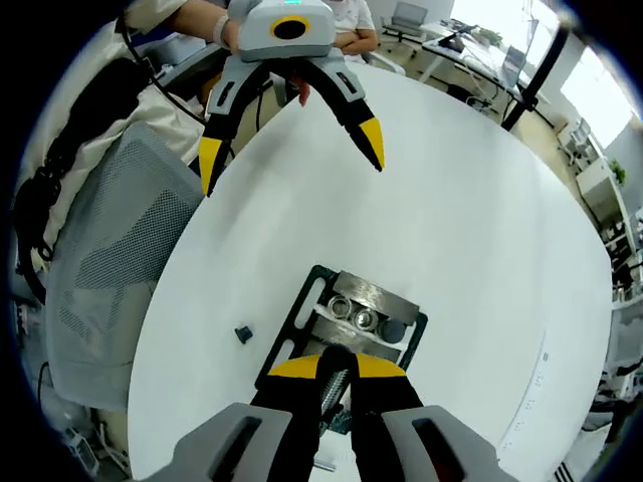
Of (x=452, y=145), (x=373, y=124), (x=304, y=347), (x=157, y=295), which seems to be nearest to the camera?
(x=373, y=124)

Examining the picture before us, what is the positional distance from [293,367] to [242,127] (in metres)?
1.66

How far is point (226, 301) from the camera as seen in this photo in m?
0.21

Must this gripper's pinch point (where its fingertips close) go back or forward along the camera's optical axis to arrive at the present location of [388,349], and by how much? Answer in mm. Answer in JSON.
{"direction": "forward", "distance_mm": 36}

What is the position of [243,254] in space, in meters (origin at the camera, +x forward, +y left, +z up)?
(0.229, 0.102, 0.001)

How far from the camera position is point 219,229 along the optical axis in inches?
9.36

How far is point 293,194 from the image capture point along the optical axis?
0.827 feet

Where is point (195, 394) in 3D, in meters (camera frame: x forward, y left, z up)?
(0.179, 0.168, -0.170)

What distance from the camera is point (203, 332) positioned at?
0.20m

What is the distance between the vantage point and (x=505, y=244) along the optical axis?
0.796ft

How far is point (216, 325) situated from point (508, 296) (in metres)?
0.38

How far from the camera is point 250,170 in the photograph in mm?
263

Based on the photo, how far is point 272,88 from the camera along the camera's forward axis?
54.74 inches

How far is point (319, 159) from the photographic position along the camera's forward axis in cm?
26.9

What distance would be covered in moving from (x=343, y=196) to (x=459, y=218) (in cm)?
16.1

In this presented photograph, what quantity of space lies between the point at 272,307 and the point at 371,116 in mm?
209

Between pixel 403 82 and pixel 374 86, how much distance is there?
0.298 ft

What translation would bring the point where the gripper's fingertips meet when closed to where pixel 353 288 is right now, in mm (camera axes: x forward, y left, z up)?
(53, -13, 34)

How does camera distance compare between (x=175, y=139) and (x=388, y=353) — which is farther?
(x=175, y=139)

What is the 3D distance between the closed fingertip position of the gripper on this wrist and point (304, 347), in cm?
6.6

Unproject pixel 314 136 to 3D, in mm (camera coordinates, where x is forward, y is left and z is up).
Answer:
(282, 26, 179)

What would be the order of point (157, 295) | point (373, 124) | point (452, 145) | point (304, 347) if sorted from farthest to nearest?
point (452, 145) → point (157, 295) → point (304, 347) → point (373, 124)

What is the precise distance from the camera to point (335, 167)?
0.27 m

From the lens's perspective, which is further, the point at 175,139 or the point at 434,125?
the point at 434,125

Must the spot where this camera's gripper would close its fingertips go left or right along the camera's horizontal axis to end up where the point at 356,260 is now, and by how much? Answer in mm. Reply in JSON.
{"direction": "right", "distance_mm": 22}

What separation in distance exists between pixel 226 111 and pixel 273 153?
14.9cm

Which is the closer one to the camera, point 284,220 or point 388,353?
point 388,353
